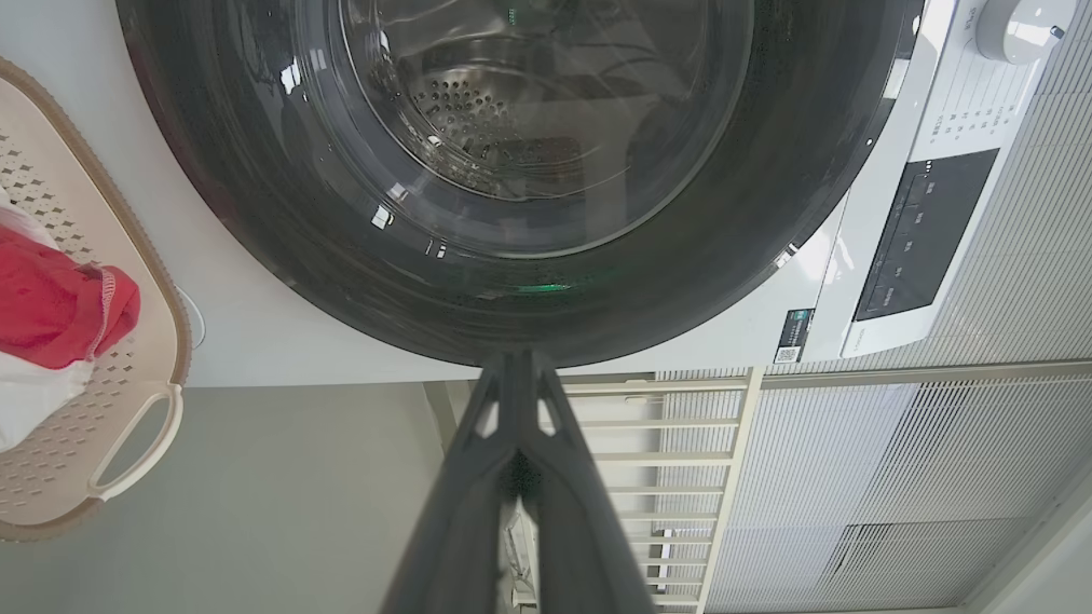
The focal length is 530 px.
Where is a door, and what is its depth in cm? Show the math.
Pixel: (797, 173)
Edges: (163, 135), (878, 135)
Apparent span = 878 − 163 = 715 px
Real span ≈ 46.9 cm
Depth = focal length × real span / apparent span = 530 × 46.9 / 715 = 34.8 cm
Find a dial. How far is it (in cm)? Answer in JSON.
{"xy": [1023, 11], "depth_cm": 31.6}
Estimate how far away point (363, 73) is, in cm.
39.0
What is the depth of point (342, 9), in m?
0.36
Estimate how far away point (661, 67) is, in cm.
35.4
